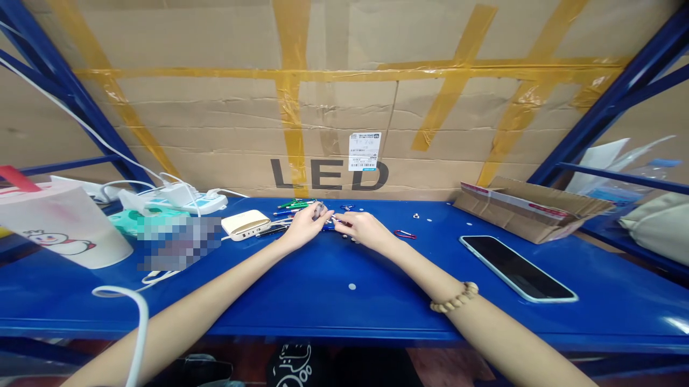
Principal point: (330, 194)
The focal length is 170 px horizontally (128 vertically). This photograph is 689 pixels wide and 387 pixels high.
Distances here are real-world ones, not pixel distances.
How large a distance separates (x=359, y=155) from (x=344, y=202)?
0.626 ft

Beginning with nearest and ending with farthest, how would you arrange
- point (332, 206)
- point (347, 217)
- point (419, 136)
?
point (347, 217) → point (419, 136) → point (332, 206)

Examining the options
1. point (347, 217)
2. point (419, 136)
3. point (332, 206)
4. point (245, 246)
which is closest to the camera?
point (347, 217)

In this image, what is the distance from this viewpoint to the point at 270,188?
0.532 meters

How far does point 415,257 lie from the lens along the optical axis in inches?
9.69

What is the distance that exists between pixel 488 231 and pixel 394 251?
30.6cm

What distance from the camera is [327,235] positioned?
0.366 meters

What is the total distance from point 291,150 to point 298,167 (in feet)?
0.199

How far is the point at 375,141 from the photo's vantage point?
0.419 metres

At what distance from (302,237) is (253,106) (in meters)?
0.386

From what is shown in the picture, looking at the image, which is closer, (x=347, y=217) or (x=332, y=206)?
(x=347, y=217)

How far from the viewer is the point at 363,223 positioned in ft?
0.906

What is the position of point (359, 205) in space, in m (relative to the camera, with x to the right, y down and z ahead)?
(0.086, 0.043, 0.502)

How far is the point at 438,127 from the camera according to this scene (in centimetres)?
39.1

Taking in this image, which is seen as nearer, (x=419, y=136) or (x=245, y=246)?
(x=245, y=246)

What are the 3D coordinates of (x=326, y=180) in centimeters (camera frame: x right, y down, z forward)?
(-1.2, -5.4, 50.5)

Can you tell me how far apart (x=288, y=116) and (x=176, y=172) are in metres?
0.404

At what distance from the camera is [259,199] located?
0.563m

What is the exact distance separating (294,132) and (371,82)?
21.0 centimetres

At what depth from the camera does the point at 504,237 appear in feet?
1.244

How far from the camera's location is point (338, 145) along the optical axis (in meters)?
0.431

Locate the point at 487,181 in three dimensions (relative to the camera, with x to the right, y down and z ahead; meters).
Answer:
(0.450, -0.050, 0.489)

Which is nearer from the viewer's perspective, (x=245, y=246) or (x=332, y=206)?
(x=245, y=246)
